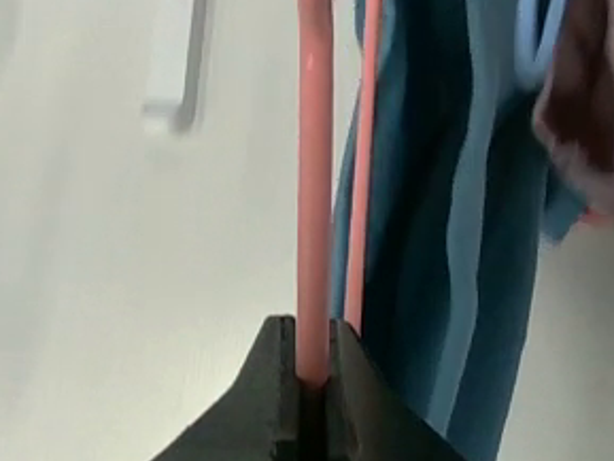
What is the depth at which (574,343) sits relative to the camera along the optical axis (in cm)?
49.5

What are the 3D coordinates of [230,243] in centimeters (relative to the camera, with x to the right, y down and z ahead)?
(-5.1, 0.8, 56.0)

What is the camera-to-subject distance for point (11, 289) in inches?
23.51

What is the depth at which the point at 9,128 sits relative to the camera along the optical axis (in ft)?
2.02

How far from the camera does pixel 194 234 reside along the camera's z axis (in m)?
0.57

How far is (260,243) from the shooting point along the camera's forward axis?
55.5 centimetres

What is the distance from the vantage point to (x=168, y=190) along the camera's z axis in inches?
22.69

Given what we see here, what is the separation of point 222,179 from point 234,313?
0.09 meters

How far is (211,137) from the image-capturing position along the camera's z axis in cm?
57.4

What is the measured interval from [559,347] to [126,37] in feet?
1.21

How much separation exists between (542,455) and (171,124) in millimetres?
317

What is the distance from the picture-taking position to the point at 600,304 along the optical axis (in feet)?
1.62

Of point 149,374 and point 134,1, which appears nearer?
point 149,374

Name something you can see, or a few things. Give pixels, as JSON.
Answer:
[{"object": "blue fabric", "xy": [455, 130]}, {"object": "wire", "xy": [315, 88]}]

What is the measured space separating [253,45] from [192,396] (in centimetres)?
24.1

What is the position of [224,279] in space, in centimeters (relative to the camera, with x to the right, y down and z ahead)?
(-5.5, 3.2, 55.7)
